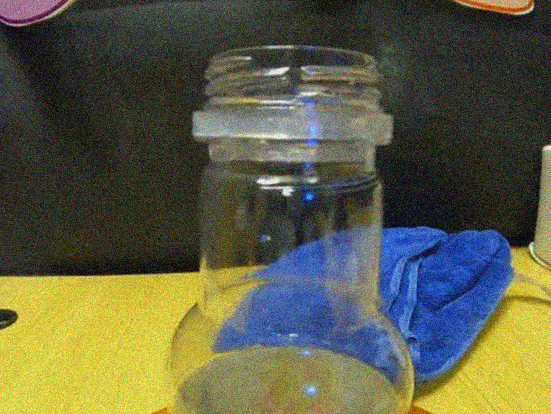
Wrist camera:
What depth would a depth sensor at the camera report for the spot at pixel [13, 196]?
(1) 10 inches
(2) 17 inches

(2)

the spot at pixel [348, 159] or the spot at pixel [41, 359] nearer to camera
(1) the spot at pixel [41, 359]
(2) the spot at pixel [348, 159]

(2)

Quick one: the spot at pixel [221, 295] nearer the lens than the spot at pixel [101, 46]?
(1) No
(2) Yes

(2)

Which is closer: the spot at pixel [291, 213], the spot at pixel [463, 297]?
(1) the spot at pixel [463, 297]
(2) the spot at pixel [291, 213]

(2)

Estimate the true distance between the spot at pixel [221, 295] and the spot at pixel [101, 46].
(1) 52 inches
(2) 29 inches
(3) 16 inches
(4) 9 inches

(3)

